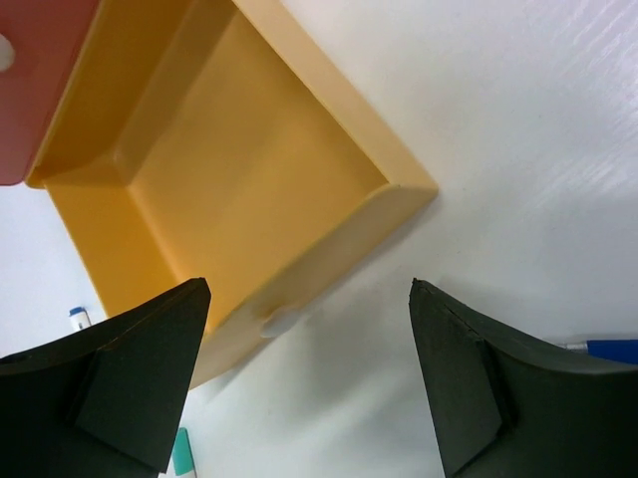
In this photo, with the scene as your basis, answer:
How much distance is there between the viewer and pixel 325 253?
0.148m

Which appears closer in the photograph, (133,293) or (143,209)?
(133,293)

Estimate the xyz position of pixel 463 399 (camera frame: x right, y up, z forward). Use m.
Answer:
(0.034, -0.039, 0.094)

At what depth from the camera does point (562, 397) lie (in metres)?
0.055

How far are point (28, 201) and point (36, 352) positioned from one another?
0.451 m

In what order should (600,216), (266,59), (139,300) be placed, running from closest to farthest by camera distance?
(600,216), (266,59), (139,300)

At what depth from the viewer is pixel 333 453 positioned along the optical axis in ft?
0.701

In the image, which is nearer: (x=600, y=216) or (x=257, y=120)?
(x=600, y=216)

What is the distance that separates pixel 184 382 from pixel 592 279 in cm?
14.9

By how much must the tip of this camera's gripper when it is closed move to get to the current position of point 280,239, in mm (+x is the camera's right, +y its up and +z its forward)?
(-18, 18, 76)

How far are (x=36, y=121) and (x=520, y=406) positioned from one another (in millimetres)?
255

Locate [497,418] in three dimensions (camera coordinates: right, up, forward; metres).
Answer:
(0.034, -0.035, 0.075)

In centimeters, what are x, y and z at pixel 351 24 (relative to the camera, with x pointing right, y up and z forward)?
(1.4, 10.8, 19.4)

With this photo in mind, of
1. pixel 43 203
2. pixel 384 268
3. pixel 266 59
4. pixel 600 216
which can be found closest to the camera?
pixel 600 216

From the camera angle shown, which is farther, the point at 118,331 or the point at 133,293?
the point at 133,293

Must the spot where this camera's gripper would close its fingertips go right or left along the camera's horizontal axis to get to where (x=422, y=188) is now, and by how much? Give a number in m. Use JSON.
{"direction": "right", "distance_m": 0.045}

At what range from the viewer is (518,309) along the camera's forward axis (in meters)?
0.158

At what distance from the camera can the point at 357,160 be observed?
19.5 centimetres

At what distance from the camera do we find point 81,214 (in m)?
0.254

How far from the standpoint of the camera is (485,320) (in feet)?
0.326

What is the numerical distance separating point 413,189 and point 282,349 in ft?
0.440

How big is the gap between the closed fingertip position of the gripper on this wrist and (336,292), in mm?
61

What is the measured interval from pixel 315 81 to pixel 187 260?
0.535 ft

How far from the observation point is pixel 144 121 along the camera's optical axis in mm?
274

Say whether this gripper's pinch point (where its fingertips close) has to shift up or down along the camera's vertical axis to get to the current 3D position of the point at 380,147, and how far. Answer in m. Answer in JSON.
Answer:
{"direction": "up", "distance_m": 0.055}

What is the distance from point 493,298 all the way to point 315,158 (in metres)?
0.111

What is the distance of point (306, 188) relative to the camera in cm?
21.3
